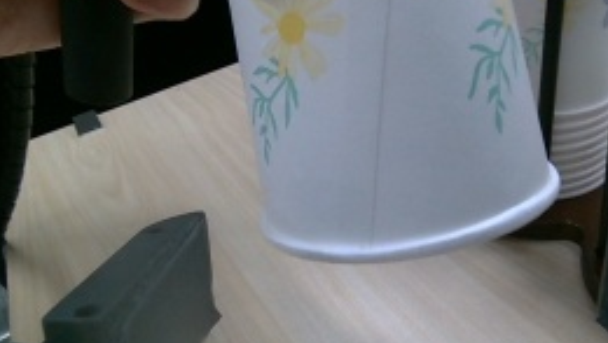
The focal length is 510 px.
[request] Quick check: how far is the spot at pixel (253, 1) from the cup near (394, 103)? Answer in millimeters. Format: JSON
[reply] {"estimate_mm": 33}
[request] Distance from camera to the spot at pixel (26, 330) minus distance to the cup near (394, 103): what is it? Answer in millimeters. Format: JSON
[reply] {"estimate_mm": 165}
[request] Find the real distance, not the image one, between the spot at pixel (26, 330) and the spot at pixel (270, 246). Answer in millimeters. Format: JSON
[reply] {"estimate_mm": 125}
